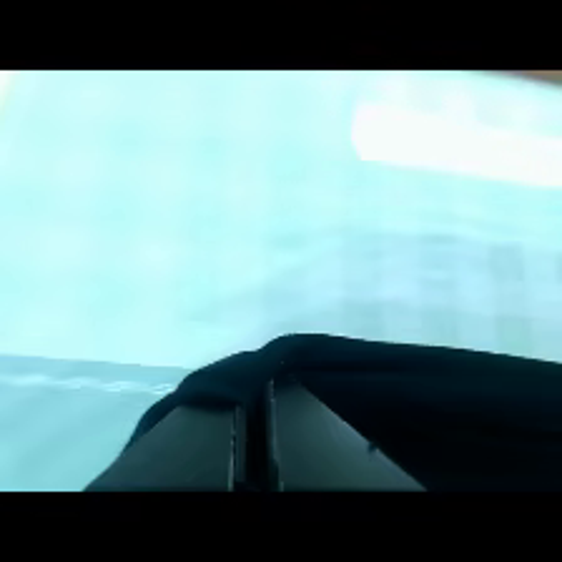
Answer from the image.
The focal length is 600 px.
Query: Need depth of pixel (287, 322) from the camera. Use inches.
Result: Pixel (287, 322) sits about 20.6 inches away.
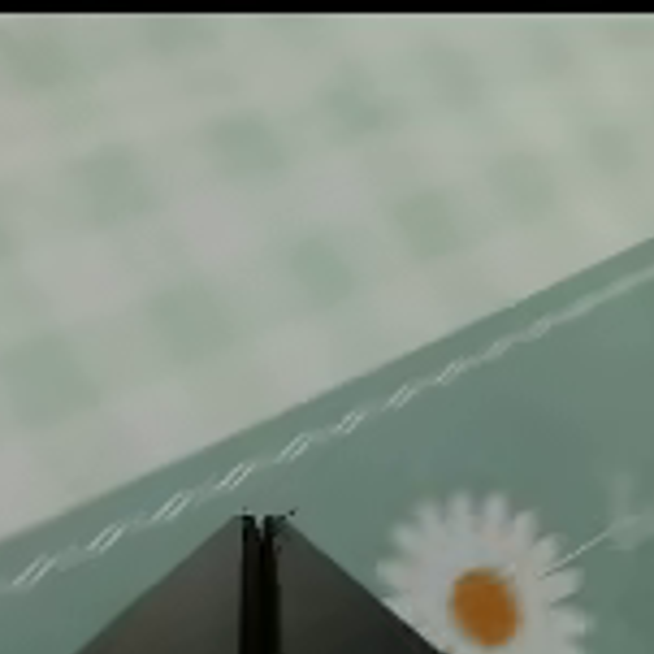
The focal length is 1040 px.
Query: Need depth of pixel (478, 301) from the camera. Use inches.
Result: Pixel (478, 301) sits about 23.3 inches away.
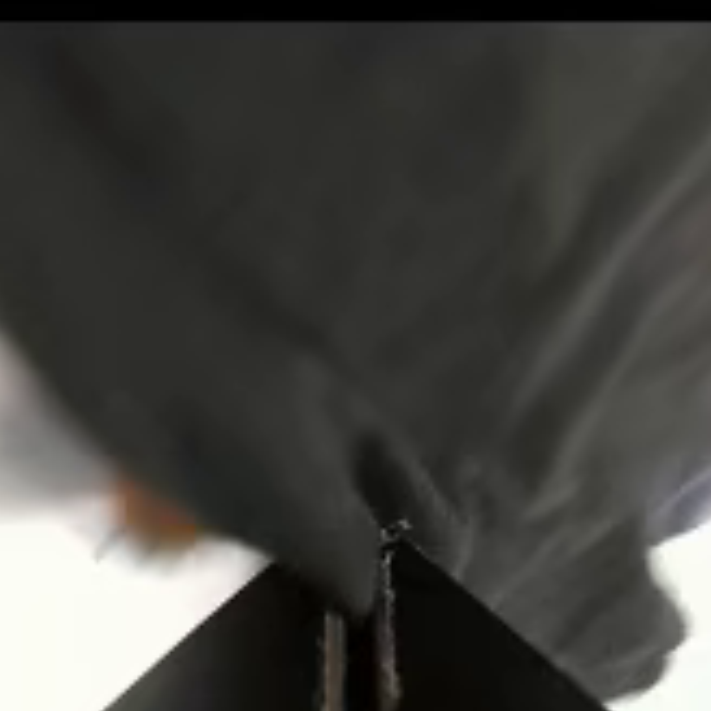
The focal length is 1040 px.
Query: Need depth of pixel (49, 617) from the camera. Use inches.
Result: Pixel (49, 617) sits about 6.3 inches away.
